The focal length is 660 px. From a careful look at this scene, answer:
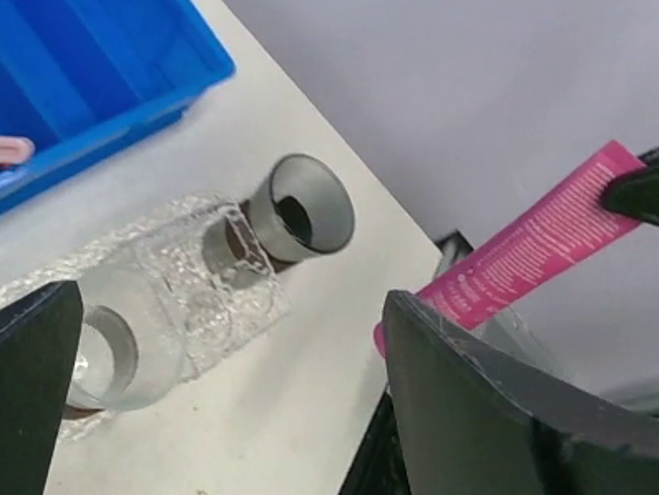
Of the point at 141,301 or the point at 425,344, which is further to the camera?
the point at 141,301

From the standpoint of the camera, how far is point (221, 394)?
51.5 cm

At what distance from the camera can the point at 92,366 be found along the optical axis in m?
0.395

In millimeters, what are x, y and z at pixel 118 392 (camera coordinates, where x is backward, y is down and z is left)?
(-374, 85, 123)

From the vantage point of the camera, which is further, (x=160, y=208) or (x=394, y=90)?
(x=394, y=90)

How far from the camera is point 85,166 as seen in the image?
0.489 m

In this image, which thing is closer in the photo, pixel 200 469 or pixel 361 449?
pixel 200 469

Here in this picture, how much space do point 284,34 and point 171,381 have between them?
0.500m

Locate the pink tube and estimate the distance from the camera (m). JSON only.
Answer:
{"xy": [536, 245], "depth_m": 0.291}

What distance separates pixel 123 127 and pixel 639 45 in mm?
479

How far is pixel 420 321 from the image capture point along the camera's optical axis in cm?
12.1

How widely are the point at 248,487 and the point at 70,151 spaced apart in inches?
11.16

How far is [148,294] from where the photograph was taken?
15.18 inches

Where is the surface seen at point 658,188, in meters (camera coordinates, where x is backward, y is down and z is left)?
(-0.269, -0.023, -0.127)

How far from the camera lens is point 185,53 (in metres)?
0.547

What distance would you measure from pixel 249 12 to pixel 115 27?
0.694 ft

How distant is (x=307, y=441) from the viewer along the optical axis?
1.823 feet

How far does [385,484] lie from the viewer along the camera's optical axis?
0.590 metres
